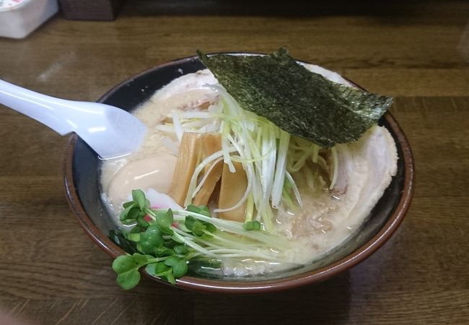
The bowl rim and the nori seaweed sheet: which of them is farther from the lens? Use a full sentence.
In terms of distance to the camera, between the bowl rim and the nori seaweed sheet the larger belongs to the nori seaweed sheet.

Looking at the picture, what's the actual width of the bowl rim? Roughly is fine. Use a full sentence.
The true width of the bowl rim is 7 inches.

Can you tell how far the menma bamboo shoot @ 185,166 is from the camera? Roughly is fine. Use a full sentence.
The photo places the menma bamboo shoot @ 185,166 at a depth of 16 inches.

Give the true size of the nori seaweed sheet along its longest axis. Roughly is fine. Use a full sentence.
Lengthwise, the nori seaweed sheet comes in at around 5 inches.

